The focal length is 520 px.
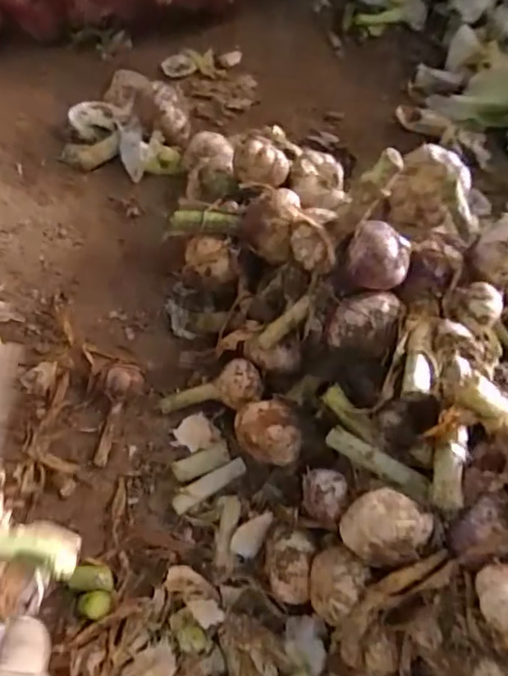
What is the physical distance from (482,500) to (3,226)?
490 mm

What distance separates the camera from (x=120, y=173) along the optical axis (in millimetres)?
570

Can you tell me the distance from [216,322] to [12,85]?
1.401ft

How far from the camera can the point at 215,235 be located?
45.3 centimetres

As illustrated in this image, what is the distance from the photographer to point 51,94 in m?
0.63

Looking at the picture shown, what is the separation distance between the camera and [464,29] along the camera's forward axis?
2.199ft

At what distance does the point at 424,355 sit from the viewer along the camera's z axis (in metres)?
0.35

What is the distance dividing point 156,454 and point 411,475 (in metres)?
0.20

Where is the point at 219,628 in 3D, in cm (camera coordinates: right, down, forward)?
(-2.4, 19.8, 34.5)

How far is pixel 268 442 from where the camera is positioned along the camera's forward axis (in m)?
0.37

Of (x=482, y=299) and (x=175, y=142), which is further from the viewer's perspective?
(x=175, y=142)

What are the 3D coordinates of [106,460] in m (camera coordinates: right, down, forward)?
(-0.120, 0.100, 0.411)

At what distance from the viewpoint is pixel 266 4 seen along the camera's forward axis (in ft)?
2.42

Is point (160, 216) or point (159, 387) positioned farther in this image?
point (160, 216)

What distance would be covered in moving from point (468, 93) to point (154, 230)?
1.325 ft

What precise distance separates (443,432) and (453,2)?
64.3cm

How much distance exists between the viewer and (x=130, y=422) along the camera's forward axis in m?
0.43

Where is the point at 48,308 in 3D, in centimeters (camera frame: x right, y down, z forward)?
(-19.4, -2.8, 48.0)

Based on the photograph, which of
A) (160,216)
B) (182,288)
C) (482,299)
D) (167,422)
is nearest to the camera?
(482,299)

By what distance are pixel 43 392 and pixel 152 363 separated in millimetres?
96

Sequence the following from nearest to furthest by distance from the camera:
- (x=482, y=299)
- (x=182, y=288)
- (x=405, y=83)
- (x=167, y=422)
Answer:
(x=482, y=299) < (x=167, y=422) < (x=182, y=288) < (x=405, y=83)

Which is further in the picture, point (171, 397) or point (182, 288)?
point (182, 288)

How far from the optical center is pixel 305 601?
1.152ft
